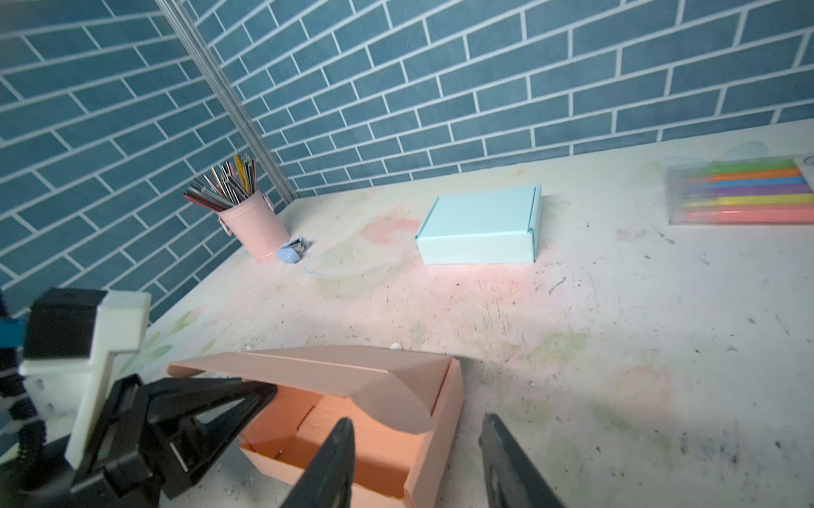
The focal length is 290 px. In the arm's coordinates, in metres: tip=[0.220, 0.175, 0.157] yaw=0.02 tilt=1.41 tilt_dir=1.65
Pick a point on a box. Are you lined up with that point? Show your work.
Box: at (479, 228)
Spot straight below the gripper: below the picture
Offset right in the picture ≈ 0.052 m
Offset up in the picture ≈ 0.269 m
Picture right, in the arm's axes = (cos(yaw), sin(yaw)) = (cos(0.02), sin(0.02)) = (1.000, 0.020)
Picture up, in the arm's axes = (-sin(yaw), cos(yaw)) = (-0.020, 1.000)
Move = offset right * picture right + offset up * picture up = 0.052 * (1.000, 0.020) + 0.269 * (-0.020, 1.000) = (0.047, 0.270) m
New position = tip + move = (0.220, 0.175) + (0.047, 0.270) = (0.267, 0.445) m
Distance to move = sqrt(0.047^2 + 0.270^2) = 0.274 m
Lined up (within 0.02 m)? 0.274 >= 0.02, so no
